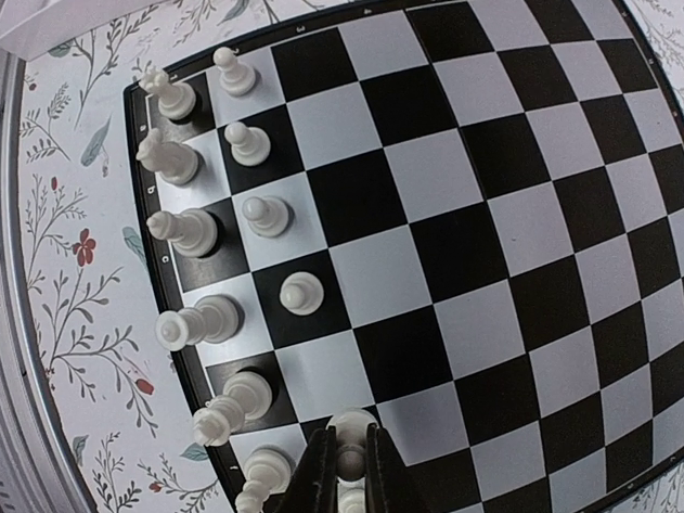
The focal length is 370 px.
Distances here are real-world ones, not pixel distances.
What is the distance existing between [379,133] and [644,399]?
0.175 metres

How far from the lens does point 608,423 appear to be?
0.127 m

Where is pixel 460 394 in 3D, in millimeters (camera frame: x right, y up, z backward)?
(46, -54, -133)

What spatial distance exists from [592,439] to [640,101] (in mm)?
165

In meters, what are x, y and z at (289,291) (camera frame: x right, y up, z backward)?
(-0.019, -0.012, -0.131)

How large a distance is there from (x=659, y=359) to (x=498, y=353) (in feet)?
0.300

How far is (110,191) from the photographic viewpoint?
0.542 ft

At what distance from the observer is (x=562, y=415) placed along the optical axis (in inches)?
5.09

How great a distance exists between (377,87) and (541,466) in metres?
0.179

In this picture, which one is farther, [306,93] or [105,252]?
[105,252]

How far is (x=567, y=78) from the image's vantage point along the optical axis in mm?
135

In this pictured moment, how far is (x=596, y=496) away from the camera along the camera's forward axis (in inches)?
4.95

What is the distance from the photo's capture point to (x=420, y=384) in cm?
13.4

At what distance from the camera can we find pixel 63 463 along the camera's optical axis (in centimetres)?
16.2

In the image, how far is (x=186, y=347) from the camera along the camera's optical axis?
0.142 metres

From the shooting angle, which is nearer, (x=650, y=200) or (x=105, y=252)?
(x=650, y=200)

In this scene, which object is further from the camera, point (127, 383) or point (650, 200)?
point (127, 383)

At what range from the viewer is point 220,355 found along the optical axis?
0.140m

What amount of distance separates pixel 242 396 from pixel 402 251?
0.080 m

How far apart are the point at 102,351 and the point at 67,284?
4.3 cm

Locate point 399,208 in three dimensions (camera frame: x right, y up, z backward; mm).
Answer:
(22, 18, -138)
